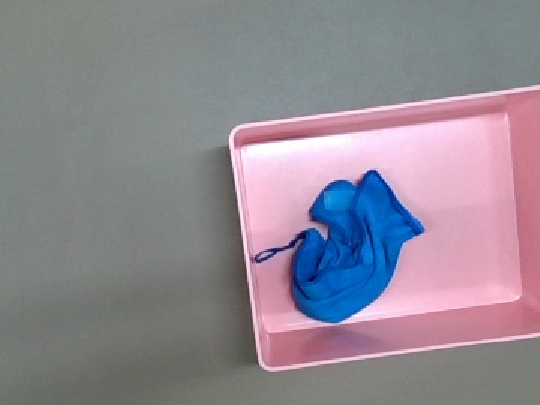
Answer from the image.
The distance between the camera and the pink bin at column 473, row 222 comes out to 67cm.
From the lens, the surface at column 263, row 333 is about 63cm away.
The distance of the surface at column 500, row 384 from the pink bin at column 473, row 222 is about 19cm.
